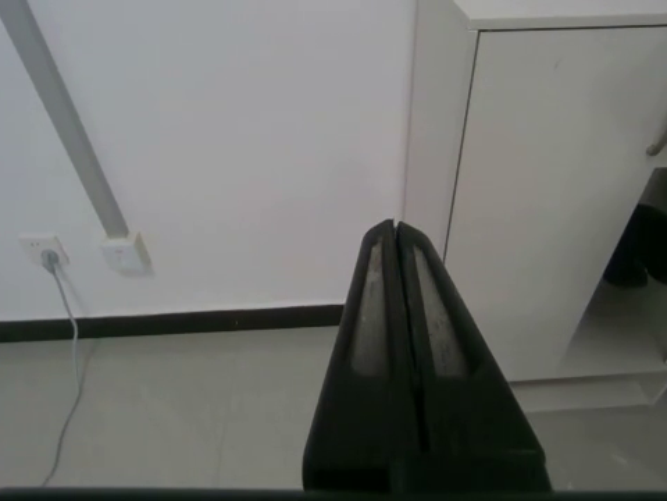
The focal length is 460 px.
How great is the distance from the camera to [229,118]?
0.858 meters

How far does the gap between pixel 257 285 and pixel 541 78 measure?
818 millimetres

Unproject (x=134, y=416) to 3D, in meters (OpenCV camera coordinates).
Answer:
(-0.468, 0.391, 1.087)

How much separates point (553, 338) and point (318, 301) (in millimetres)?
573

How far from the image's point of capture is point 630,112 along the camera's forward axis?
0.530m

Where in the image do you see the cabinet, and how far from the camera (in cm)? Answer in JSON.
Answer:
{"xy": [555, 166], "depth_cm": 57.4}

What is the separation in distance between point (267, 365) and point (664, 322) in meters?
0.926

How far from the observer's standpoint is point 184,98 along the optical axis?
32.72 inches

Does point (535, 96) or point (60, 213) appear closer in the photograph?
point (535, 96)

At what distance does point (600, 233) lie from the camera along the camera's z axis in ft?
2.170

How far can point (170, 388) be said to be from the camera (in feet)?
3.703

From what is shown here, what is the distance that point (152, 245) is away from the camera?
1.047 m

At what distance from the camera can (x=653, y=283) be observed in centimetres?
98.3

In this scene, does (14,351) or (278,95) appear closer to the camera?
(278,95)

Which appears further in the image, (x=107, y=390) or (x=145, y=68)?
(x=107, y=390)

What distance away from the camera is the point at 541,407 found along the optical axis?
1.017 m

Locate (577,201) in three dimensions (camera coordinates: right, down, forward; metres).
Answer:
(0.341, -0.069, 0.617)

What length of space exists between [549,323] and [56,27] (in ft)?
3.190
